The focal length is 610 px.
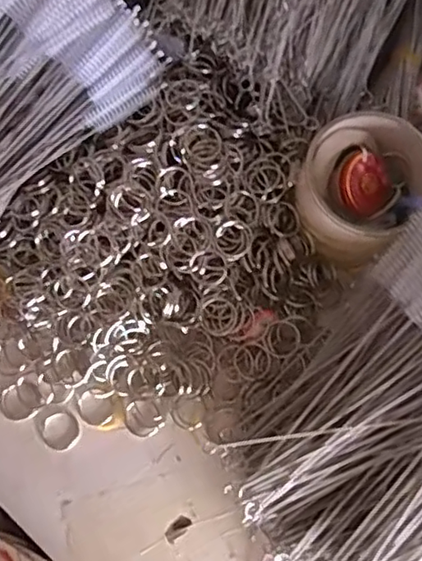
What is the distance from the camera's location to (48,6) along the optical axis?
35.7 cm

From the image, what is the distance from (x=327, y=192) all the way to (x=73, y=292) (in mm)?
179

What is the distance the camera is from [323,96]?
416 mm

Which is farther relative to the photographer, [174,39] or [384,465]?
[174,39]

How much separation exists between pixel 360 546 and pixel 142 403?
6.19 inches

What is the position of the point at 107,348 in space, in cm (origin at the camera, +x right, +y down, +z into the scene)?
(-6.9, 4.5, 40.4)

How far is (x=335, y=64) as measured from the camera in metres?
0.409

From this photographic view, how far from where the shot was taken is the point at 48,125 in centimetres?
39.8

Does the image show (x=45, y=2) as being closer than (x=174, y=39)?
Yes

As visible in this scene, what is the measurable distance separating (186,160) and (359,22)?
0.148m

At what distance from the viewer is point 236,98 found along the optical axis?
42.0 centimetres

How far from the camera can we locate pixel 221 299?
1.329 feet

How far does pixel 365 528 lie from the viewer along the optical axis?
0.358 metres

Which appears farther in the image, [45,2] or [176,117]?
[176,117]

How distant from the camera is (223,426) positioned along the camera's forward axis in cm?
41.0

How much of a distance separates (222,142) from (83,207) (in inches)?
4.04

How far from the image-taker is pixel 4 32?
0.362m

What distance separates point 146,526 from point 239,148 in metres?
0.255

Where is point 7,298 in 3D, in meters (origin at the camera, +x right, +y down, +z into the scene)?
(-0.139, 0.013, 0.410)

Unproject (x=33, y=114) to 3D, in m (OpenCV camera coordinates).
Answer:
(-0.119, -0.111, 0.395)

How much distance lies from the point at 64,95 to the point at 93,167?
51mm
